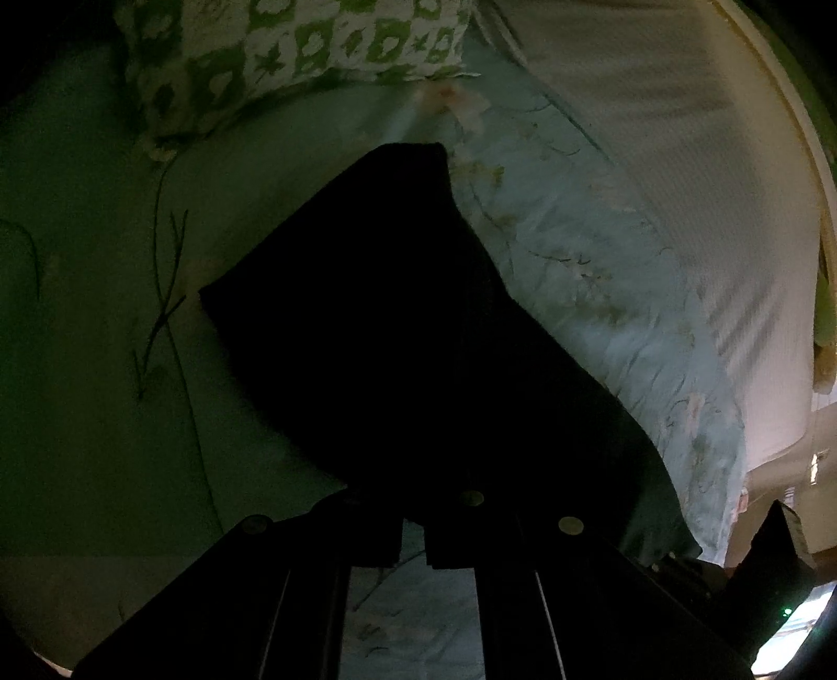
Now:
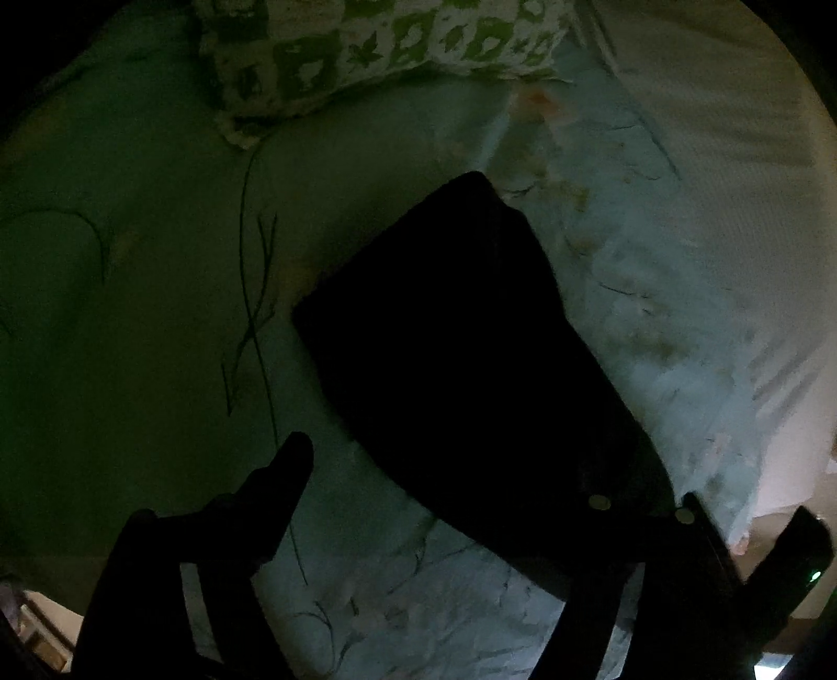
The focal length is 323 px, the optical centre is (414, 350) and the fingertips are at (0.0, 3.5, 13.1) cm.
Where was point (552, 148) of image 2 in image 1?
[460, 133]
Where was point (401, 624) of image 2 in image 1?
[380, 644]
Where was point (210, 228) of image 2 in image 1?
[128, 231]
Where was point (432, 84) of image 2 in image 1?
[339, 91]
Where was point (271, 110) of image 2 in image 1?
[188, 126]
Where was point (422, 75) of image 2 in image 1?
[329, 84]
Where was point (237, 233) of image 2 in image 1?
[151, 232]
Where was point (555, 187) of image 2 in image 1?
[466, 167]
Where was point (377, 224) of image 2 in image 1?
[285, 211]
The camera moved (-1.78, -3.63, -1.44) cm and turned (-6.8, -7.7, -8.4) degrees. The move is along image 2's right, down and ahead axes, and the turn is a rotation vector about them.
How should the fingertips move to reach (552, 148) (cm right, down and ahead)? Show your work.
Match in image 1: (460, 133)
Lens distortion: significant, but it mostly cancels in the depth
With the camera's turn undone = (460, 133) rotated by (6.8, 7.7, 8.4) degrees = (551, 76)
Shift in y = 76 - 148 = -72 px
Pixels from centre = 76 - 350 = -274 px
Depth = (focal length · move down - pixels from centre · move ahead) / shift = (323 · (-3.63) - (-274) · (-1.44)) / (-72) = (-1172.49 - 394.56) / (-72) = -1567.05 / (-72) = 21.8 cm
Right of the camera ≈ 11.9 cm
Down from the camera ≈ -17.2 cm
Offset = (right, down, depth) - fingertips = (11.9, -17.2, 21.8) - (0.0, 3.5, 13.1) = (11.9, -20.7, 8.7) cm
Would closing now pinch that exact spot? no
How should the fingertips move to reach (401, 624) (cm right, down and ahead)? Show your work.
Match in image 1: (380, 644)
Lens distortion: too large to triangulate
Estimated depth ≈ 16.3 cm
Right of the camera ≈ -0.9 cm
Down from the camera ≈ 19.0 cm
Offset = (right, down, depth) - fingertips = (-0.9, 19.0, 16.3) - (0.0, 3.5, 13.1) = (-0.9, 15.5, 3.2) cm
Would closing now pinch that exact spot? no
